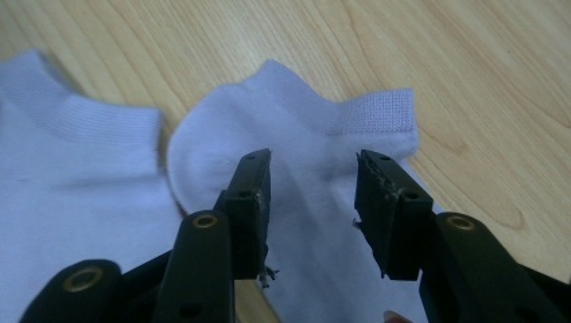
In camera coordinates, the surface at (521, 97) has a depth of 6.0 in.
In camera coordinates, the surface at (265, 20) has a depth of 5.5 in.
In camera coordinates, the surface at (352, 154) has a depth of 4.2 in.
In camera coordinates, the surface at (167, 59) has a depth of 5.0 in.
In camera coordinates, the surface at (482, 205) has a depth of 5.3 in.
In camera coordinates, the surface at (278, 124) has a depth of 4.9 in.
